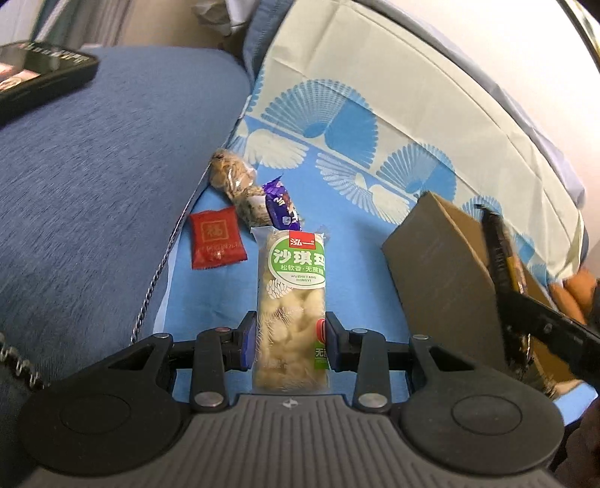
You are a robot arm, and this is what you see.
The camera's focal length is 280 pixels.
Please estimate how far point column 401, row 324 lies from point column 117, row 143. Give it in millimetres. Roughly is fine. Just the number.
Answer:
352
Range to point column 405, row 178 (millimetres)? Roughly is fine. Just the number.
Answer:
655
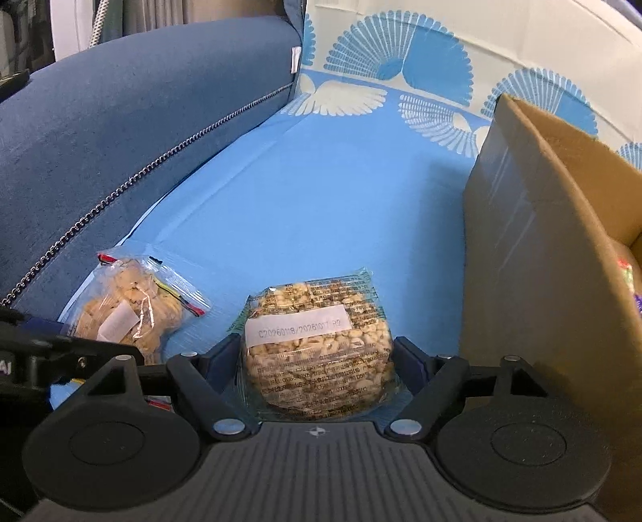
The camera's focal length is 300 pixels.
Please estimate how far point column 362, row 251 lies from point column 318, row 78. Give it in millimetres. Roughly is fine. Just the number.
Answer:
432
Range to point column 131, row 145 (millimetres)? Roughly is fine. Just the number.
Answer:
214
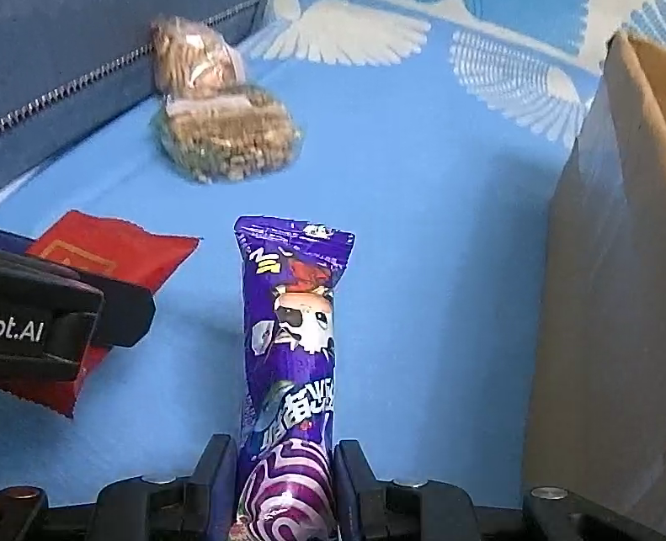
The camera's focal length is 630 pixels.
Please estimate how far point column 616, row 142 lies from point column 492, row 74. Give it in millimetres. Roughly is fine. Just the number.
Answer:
352
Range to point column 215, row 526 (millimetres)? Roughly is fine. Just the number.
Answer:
99
